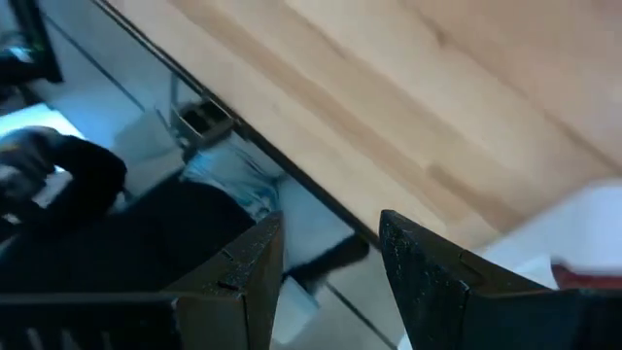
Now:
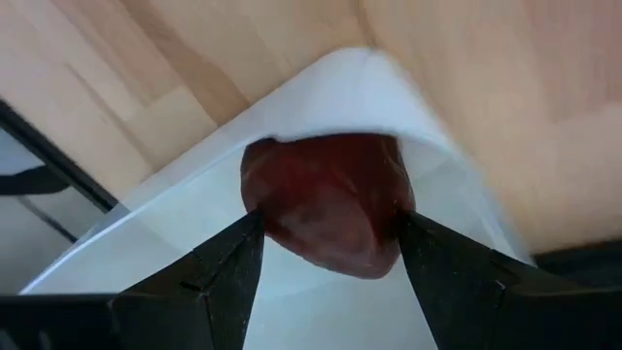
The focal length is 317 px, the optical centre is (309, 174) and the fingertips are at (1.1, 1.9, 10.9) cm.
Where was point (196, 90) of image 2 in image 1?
[483, 213]
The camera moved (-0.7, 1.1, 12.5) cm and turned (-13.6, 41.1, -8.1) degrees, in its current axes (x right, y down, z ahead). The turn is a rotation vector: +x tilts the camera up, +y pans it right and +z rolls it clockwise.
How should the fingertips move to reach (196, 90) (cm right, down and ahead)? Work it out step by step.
Same point in image 1: (483, 213)
Lens distortion: small
With the camera's turn undone = (483, 213) rotated by (13.6, -41.1, 8.1) degrees = (238, 140)
Shift in y = 140 - 90 = 50 px
Pixels from centre = 140 - 174 = -34 px
Depth = (focal length * move down - pixels from centre * move ahead) / shift = (317 * 1.1 - (-34) * 12.5) / 50 = (348.7 - (-425)) / 50 = 773.7 / 50 = 15.5 cm
Right of the camera = (x - centre x) * depth / focal length = (196 - 309) * 15.5 / 317 = -5.5 cm
Down from the camera = (y - centre y) * depth / focal length = (90 - 174) * 15.5 / 317 = -4.1 cm
Offset = (right, down, depth) - fingertips = (-5.5, -4.1, 15.5) - (1.1, 1.9, 10.9) = (-6.6, -6.0, 4.6) cm
Between the fingers? no
